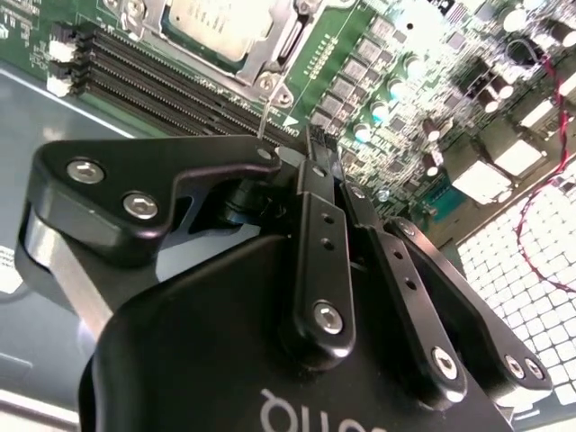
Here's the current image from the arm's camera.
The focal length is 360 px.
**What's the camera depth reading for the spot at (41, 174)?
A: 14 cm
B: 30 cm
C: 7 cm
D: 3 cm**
C

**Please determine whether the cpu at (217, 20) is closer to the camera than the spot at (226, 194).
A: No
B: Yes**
A

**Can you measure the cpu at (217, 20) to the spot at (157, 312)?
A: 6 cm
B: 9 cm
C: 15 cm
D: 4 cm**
C

